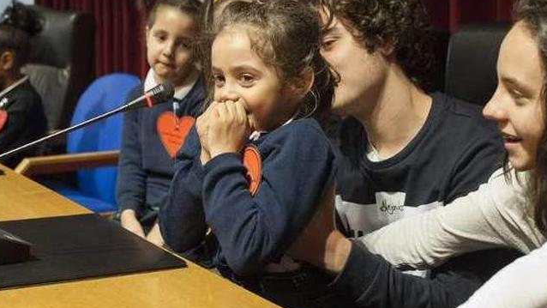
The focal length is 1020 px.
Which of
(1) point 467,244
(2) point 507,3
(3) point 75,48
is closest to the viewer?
(1) point 467,244

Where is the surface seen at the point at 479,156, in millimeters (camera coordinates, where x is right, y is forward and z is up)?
(370, 1821, -5)

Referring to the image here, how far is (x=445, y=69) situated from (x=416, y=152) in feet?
1.27

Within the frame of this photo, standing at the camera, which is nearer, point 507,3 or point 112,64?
point 507,3

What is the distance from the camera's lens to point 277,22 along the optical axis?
179 centimetres

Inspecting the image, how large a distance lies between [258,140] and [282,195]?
155 millimetres

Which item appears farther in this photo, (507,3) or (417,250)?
(507,3)

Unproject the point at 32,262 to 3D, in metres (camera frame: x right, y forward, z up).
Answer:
(-0.37, 1.58, -0.17)

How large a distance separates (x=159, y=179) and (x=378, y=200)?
37.0 inches

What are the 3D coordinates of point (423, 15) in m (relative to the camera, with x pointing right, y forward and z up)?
(0.30, 2.01, 0.27)

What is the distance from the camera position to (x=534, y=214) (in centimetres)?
153

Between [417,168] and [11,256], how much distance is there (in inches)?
28.9

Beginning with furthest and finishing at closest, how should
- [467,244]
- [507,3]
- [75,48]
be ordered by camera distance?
1. [75,48]
2. [507,3]
3. [467,244]

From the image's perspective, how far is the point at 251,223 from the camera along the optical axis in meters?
1.61

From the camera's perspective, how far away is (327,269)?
1.69 metres

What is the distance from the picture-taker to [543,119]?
4.87 ft

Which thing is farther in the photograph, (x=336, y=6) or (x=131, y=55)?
(x=131, y=55)

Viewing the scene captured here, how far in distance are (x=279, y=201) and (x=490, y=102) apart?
0.37 meters

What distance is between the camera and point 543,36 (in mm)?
1483

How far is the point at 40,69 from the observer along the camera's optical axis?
4019mm

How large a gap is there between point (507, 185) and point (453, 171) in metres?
0.19

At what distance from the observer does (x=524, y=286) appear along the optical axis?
1.24 m

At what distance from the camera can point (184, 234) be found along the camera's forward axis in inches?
73.7
